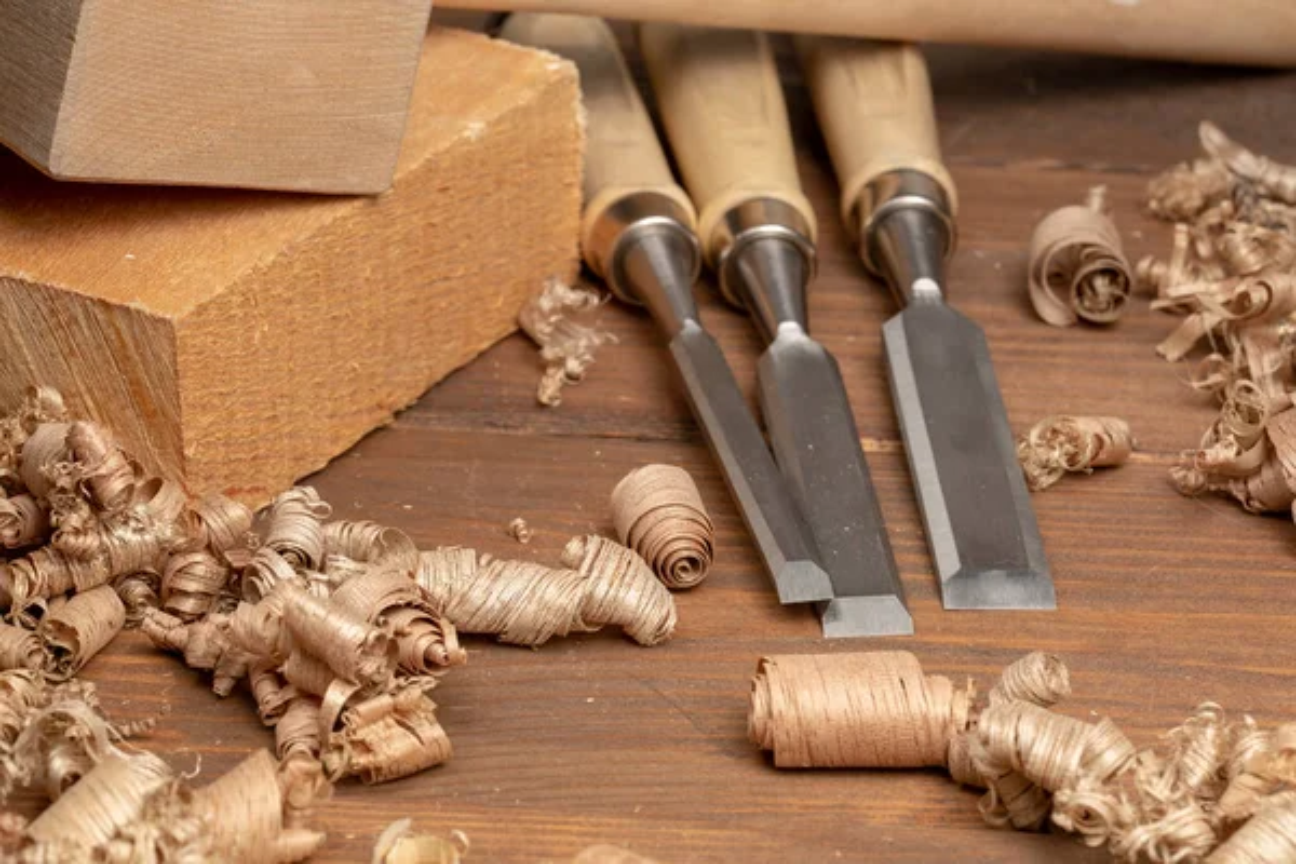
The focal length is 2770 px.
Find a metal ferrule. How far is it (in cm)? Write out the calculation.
Location: (627, 234)
Edges: (588, 264), (683, 208)
Size in pixels = sqrt((683 - 588)^2 + (264 - 208)^2) = 110 px
Real size: about 2.9 cm
Depth = focal length * real size / size in pixels = 2770 * 2.9 / 110 = 73.0 cm
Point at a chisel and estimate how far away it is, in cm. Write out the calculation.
Location: (774, 292)
Edges: (696, 29), (878, 633)
Size in pixels = sqrt((878 - 696)^2 + (633 - 29)^2) = 631 px
Real size: about 16.2 cm
Depth = focal length * real size / size in pixels = 2770 * 16.2 / 631 = 71.1 cm
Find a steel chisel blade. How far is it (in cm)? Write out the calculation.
Location: (964, 463)
Edges: (919, 303), (1007, 608)
Size in pixels = sqrt((1007 - 919)^2 + (608 - 303)^2) = 317 px
Real size: about 7.5 cm
Depth = focal length * real size / size in pixels = 2770 * 7.5 / 317 = 65.5 cm
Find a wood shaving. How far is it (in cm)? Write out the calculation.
Location: (549, 595)
Edges: (420, 584), (672, 599)
Size in pixels = sqrt((672 - 420)^2 + (599 - 584)^2) = 252 px
Real size: about 5.6 cm
Depth = focal length * real size / size in pixels = 2770 * 5.6 / 252 = 61.6 cm
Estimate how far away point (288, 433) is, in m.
0.660
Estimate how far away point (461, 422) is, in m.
0.693
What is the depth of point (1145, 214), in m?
0.776
